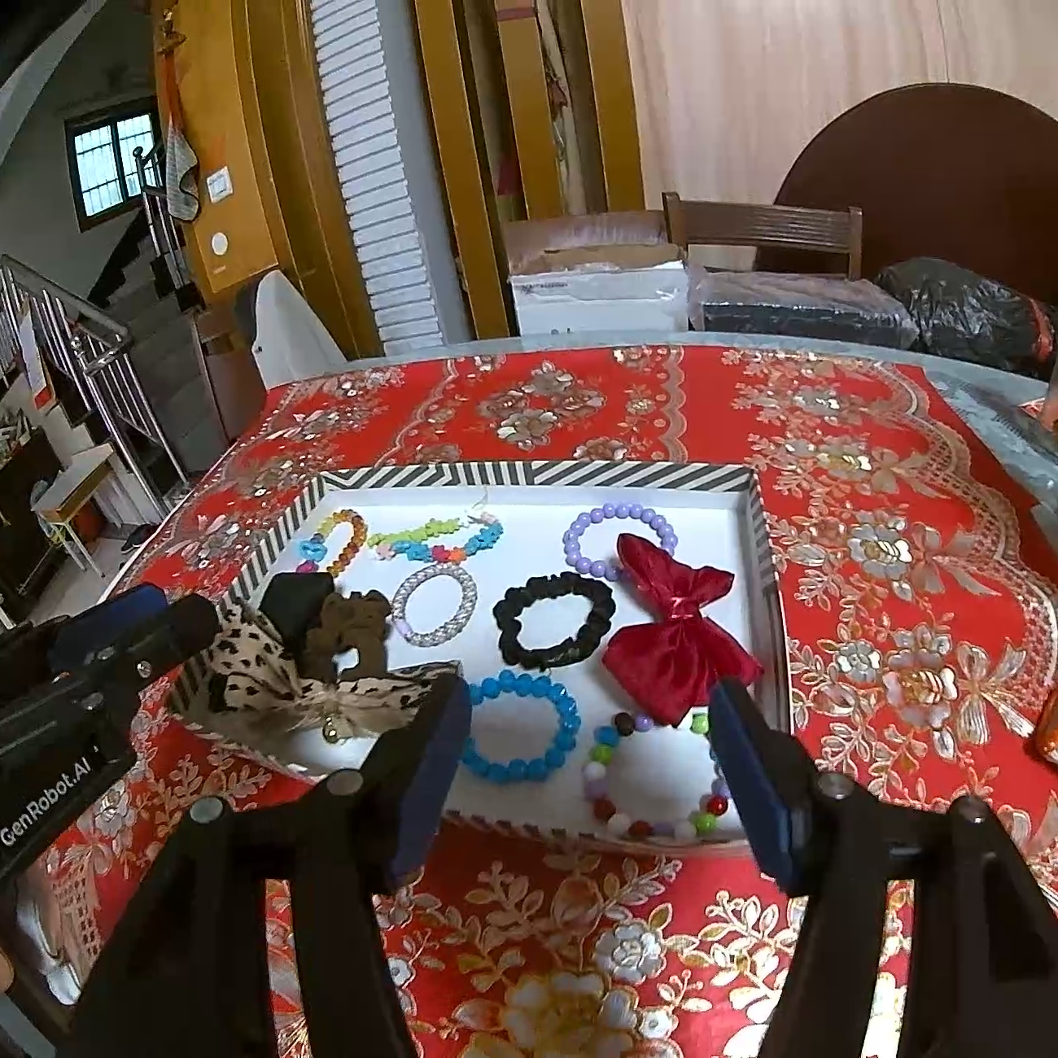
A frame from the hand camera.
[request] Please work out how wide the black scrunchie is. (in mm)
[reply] 64
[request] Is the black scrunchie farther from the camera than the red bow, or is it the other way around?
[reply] black scrunchie
